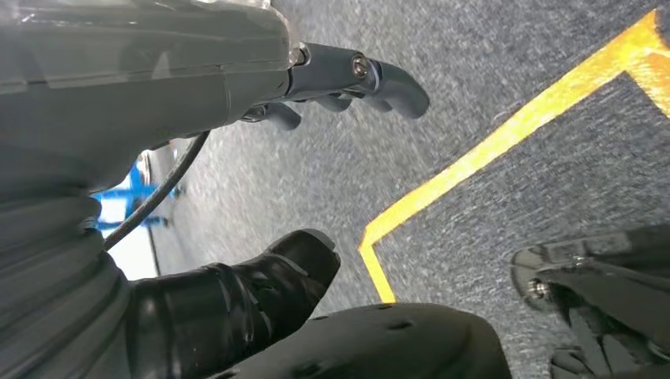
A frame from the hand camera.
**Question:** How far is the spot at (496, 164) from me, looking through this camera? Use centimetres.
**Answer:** 28.8 cm

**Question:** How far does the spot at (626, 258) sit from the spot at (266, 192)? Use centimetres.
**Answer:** 44.3 cm

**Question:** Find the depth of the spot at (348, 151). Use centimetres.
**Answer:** 40.8 cm

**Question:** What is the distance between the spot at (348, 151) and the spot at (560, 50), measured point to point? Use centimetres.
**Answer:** 22.7 cm

